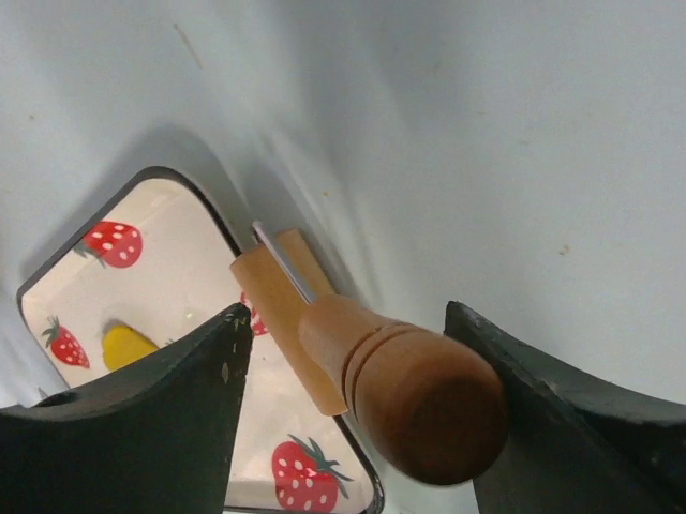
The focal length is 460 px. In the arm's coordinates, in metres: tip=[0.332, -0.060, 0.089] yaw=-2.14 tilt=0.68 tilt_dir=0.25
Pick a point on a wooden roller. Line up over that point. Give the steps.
Wooden roller: at (394, 375)
Where the gripper would land: (347, 312)
Gap right in the image ≈ 0.039 m
Gap up in the image ≈ 0.023 m (measured parallel to the ground, though from here the point appears below the landing spot)
Image right, in the arm's axes = (cos(yaw), sin(yaw)) = (cos(-2.14), sin(-2.14)) = (-0.539, -0.842)
Image up, in the arm's axes = (-sin(yaw), cos(yaw)) = (0.842, -0.539)
Move = gap right × image right + gap up × image up = 0.039 × (-0.539, -0.842) + 0.023 × (0.842, -0.539) = (-0.002, -0.045) m
Target = tip + move = (0.332, -0.060) + (-0.002, -0.045) = (0.330, -0.105) m
Length of the move = √((-0.002)² + (-0.045)²) = 0.045 m
Lined up already (within 0.02 m)? 0.045 ≥ 0.02, so no
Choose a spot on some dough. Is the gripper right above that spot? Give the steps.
Dough: at (127, 345)
Where the gripper would land: (347, 312)
Gap right in the image ≈ -0.263 m
Gap up in the image ≈ -0.154 m
Image right, in the arm's axes = (cos(yaw), sin(yaw)) = (cos(-2.14), sin(-2.14)) = (-0.539, -0.842)
Image up, in the arm's axes = (-sin(yaw), cos(yaw)) = (0.842, -0.539)
Move = gap right × image right + gap up × image up = -0.263 × (-0.539, -0.842) + (-0.154) × (0.842, -0.539) = (0.012, 0.304) m
Target = tip + move = (0.332, -0.060) + (0.012, 0.304) = (0.344, 0.244) m
Length of the move = √(0.012² + 0.304²) = 0.304 m
Lined up (within 0.02 m)? 0.304 ≥ 0.02, so no
